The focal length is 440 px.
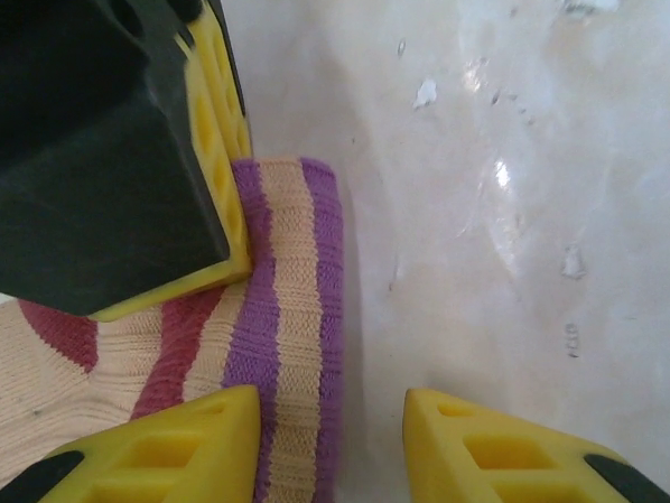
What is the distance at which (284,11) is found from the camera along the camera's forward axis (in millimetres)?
139

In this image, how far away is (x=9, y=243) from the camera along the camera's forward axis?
0.228 ft

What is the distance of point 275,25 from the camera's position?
14.0 centimetres

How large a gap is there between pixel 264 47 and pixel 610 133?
10.2 cm

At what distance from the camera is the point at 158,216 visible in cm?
7.1

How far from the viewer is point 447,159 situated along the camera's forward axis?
11.1cm

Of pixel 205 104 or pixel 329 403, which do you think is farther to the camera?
pixel 329 403

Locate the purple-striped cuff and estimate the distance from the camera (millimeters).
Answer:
(280, 313), 102 millimeters

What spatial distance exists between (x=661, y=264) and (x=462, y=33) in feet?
0.237

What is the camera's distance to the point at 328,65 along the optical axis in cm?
12.9

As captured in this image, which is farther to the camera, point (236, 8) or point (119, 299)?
point (236, 8)

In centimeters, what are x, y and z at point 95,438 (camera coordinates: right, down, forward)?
(-3.7, 2.9, 6.7)

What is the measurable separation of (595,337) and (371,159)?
6.8 centimetres

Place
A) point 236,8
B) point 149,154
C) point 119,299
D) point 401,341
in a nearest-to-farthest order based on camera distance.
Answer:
point 149,154
point 119,299
point 401,341
point 236,8

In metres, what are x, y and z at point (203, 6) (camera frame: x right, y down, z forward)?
(-0.026, -0.048, 0.085)

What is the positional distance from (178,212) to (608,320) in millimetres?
89

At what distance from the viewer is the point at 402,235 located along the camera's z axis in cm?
11.4

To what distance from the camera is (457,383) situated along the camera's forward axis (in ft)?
0.343
